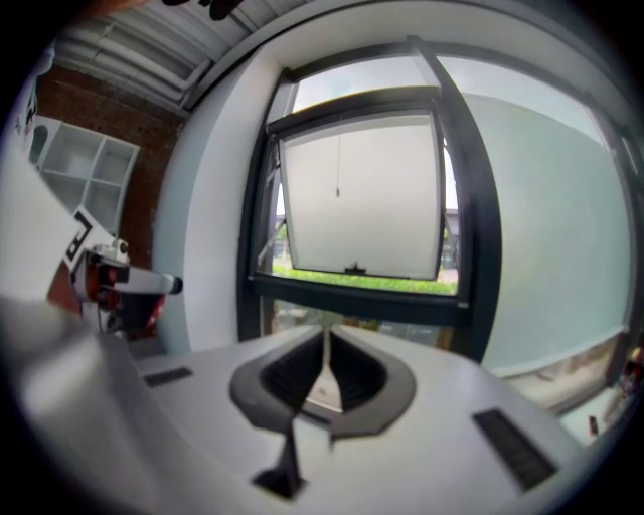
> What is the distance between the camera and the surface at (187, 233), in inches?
17.2
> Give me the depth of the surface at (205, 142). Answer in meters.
0.449
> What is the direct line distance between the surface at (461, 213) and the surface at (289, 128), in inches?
32.6
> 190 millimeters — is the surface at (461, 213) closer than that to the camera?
No
